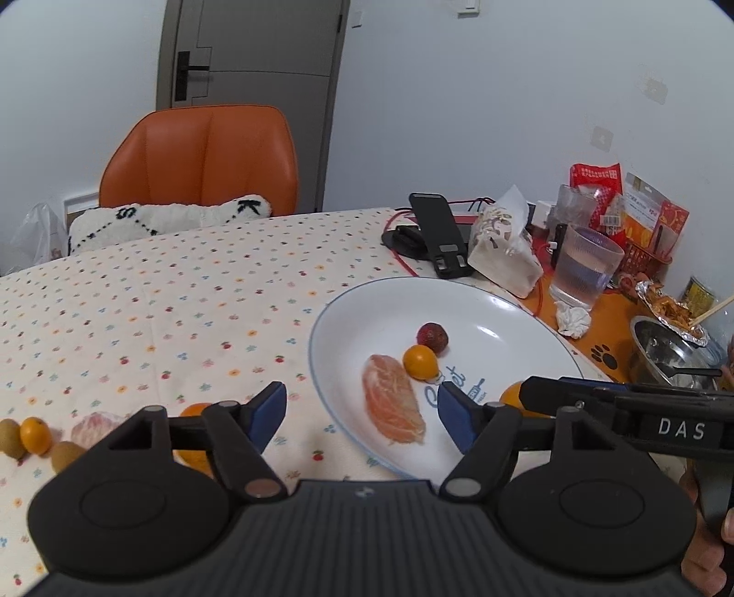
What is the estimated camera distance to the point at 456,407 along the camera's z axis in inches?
4.83

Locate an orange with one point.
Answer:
(195,409)

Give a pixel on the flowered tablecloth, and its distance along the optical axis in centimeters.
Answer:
(161, 294), 29.2 centimeters

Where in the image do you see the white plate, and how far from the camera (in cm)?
(514, 317), 28.3 cm

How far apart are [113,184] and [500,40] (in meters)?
1.086

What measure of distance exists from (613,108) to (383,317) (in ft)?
2.546

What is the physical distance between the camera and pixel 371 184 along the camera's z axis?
1410 mm

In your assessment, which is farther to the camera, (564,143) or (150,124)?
(564,143)

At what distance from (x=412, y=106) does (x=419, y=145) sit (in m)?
0.161

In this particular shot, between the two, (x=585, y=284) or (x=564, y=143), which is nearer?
(x=585, y=284)

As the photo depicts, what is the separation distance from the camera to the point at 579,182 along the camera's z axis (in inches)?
20.33

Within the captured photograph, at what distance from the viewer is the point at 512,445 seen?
75 mm

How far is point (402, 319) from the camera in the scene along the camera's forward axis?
0.936ft

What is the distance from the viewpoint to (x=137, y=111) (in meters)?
1.060

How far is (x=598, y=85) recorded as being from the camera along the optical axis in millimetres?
538

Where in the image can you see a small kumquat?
(36, 435)

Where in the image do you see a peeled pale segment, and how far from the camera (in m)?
(94, 427), 0.150 m

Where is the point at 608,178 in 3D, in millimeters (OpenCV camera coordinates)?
(451, -238, 481)

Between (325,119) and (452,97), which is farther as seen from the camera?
(325,119)

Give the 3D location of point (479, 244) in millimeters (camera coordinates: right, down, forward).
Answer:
(132, -73, 375)

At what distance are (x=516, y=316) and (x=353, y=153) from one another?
4.634 feet

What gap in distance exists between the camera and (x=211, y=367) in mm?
232
